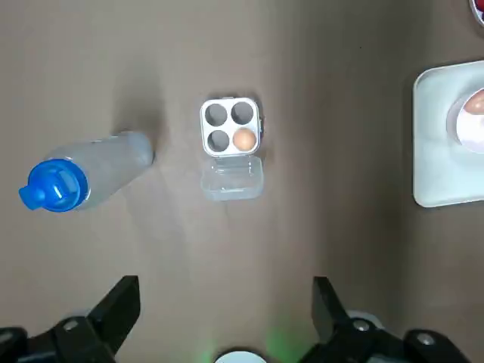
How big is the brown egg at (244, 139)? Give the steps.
Real size ~ 4.0 cm
Opposite edges: (236, 131), (252, 147)
Size in pixels = sqrt((252 - 236)**2 + (147 - 131)**2) = 23 px
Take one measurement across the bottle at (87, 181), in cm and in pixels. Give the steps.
Real size ~ 8.7 cm
Opposite edges: (79, 143), (93, 205)
Size in pixels = sqrt((93 - 79)**2 + (205 - 143)**2) = 64 px
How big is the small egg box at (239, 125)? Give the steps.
Real size ~ 10.5 cm
Opposite edges: (201, 129), (260, 124)
Size in pixels = sqrt((260 - 201)**2 + (129 - 124)**2) = 59 px
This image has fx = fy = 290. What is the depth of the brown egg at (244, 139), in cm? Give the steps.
Distance = focal length * real size / size in pixels = 290 * 4.0 / 23 = 50.4 cm
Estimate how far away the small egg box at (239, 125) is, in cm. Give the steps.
Distance = focal length * real size / size in pixels = 290 * 10.5 / 59 = 51.6 cm
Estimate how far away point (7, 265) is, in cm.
62.9
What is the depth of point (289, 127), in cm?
55.5
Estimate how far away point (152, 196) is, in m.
0.59
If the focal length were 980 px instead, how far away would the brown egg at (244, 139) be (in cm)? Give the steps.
Distance = focal length * real size / size in pixels = 980 * 4.0 / 23 = 170.4 cm
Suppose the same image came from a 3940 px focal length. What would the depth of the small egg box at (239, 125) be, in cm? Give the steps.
Distance = focal length * real size / size in pixels = 3940 * 10.5 / 59 = 701.2 cm
